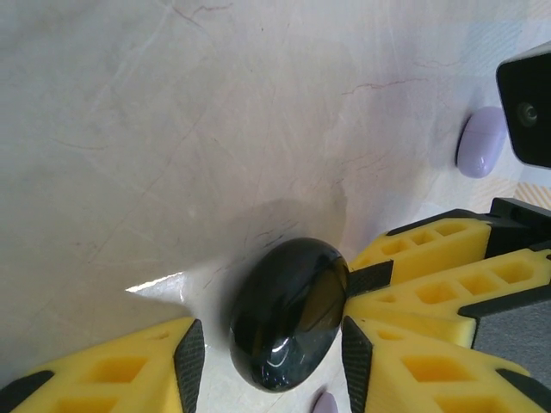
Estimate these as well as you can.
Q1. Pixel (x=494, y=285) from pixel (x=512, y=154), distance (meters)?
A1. It's about 0.41 m.

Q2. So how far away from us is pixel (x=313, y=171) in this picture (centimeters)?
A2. 11 cm from the camera.

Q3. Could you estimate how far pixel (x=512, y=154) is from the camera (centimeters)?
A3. Its depth is about 42 cm.

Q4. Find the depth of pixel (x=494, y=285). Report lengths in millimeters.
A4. That's 98 mm.

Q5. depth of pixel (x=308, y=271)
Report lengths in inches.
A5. It's about 4 in away.

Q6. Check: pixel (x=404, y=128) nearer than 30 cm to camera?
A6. yes

